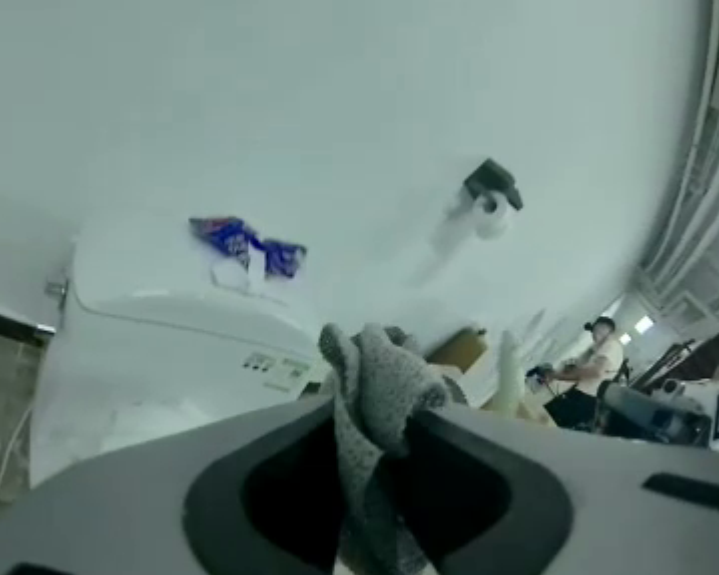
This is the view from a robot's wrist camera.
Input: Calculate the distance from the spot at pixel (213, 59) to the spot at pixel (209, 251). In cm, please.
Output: about 29.6 centimetres
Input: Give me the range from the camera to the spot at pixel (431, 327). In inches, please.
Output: about 52.0 inches
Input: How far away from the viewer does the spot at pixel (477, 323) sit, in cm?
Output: about 152.4 centimetres
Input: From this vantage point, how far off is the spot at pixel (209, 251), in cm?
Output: about 35.9 centimetres
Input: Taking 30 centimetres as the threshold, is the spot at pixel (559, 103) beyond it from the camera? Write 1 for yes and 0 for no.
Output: 1
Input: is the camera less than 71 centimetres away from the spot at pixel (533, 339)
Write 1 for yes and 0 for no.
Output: 0
